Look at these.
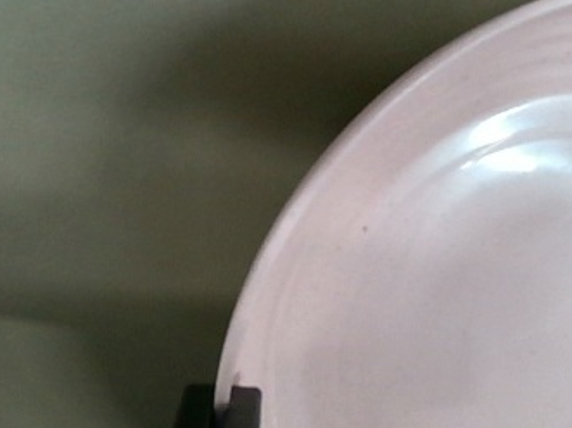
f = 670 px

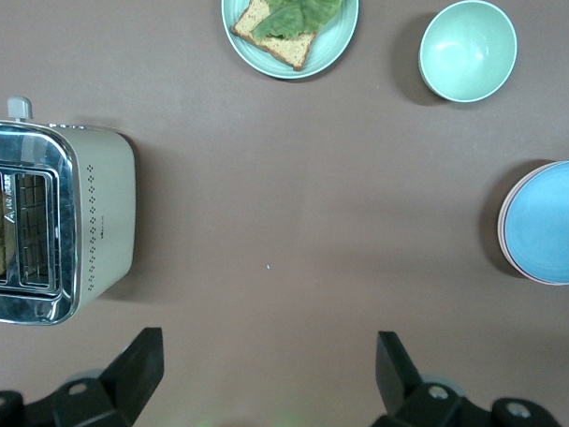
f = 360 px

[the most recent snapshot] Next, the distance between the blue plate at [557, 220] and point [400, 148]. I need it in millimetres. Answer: 277 mm
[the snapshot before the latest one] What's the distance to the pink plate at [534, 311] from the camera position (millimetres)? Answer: 202 mm
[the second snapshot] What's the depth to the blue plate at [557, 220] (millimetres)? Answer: 563 mm
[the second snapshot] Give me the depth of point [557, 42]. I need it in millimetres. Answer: 533 mm
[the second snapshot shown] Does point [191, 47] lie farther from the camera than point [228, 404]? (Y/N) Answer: N
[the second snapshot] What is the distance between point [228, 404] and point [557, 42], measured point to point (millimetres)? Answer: 809 mm
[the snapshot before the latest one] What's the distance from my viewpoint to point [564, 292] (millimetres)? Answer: 201 mm
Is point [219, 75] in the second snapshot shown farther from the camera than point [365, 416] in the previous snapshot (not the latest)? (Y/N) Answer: Y
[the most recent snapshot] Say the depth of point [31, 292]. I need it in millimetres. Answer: 457 mm
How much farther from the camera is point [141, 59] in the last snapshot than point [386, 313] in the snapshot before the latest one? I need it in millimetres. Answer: 374 mm
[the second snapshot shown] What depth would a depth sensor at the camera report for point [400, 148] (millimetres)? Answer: 572 mm
